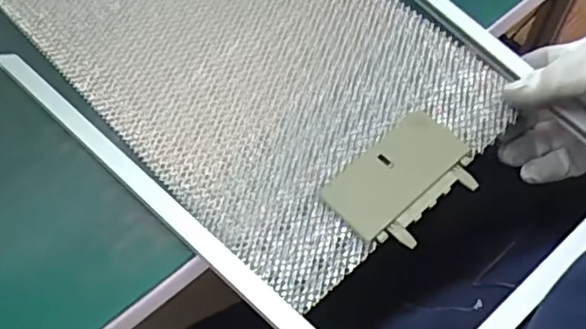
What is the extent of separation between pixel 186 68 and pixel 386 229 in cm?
16.4

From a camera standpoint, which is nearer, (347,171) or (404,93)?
(347,171)

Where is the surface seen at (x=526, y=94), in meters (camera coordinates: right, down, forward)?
(0.137, -0.041, 0.342)

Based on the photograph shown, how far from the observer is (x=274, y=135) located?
34.7cm

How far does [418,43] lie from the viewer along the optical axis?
380 mm

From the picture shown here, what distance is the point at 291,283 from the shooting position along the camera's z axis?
30.3 centimetres

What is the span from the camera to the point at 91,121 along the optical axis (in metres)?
0.351

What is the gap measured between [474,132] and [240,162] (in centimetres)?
14.0

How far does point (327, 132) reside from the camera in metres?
0.349

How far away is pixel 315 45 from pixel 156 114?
4.45 inches

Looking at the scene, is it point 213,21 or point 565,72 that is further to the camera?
point 213,21

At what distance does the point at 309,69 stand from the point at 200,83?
6.9 centimetres

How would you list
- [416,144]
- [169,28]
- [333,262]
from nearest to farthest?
[333,262], [416,144], [169,28]

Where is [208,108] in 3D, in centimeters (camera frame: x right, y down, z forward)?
(-5.1, -3.4, 35.6)

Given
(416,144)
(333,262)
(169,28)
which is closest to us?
(333,262)

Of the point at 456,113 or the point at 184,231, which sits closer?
the point at 184,231

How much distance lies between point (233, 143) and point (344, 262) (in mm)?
96

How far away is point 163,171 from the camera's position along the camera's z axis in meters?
0.333

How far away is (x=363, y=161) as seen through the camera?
0.334 meters

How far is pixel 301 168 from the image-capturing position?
338 mm

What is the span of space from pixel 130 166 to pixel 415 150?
0.164m

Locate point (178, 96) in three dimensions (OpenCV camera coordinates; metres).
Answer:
(-0.071, -0.042, 0.362)

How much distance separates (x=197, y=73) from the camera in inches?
14.67
